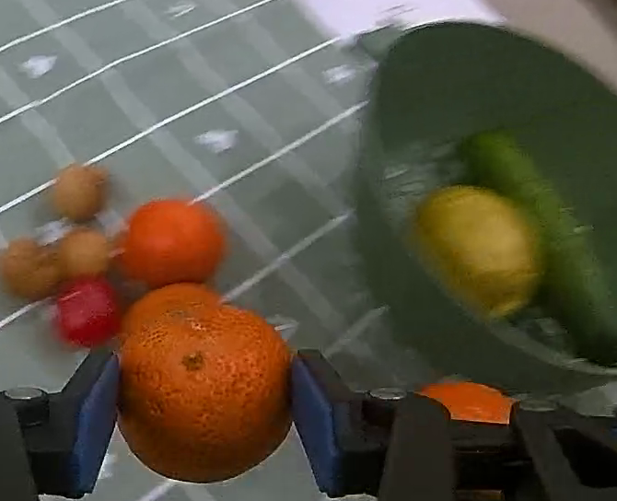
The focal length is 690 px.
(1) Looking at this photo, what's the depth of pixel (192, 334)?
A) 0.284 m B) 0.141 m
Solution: B) 0.141 m
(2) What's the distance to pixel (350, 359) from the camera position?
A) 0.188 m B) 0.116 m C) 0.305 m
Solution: C) 0.305 m
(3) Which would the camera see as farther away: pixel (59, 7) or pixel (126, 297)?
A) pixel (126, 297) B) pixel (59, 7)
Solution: B) pixel (59, 7)
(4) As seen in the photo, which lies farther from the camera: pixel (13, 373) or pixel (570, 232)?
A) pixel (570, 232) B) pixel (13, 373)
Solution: A) pixel (570, 232)
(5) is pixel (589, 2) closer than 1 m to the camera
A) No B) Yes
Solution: B) Yes
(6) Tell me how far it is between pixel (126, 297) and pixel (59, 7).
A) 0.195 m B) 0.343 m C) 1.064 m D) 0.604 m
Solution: A) 0.195 m
